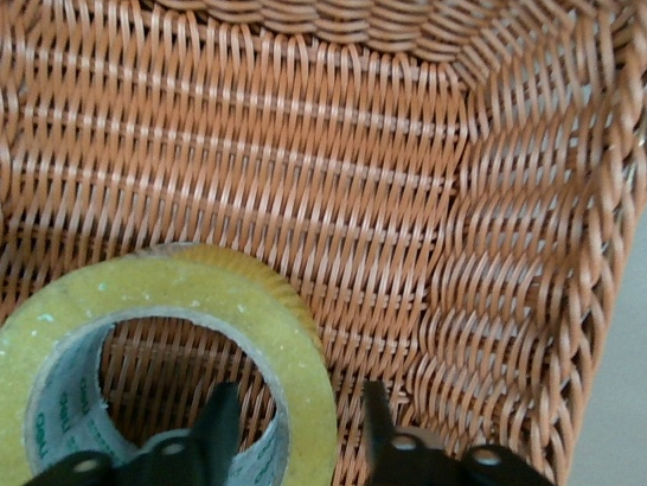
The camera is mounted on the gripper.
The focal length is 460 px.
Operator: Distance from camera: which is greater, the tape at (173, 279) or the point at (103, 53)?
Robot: The point at (103, 53).
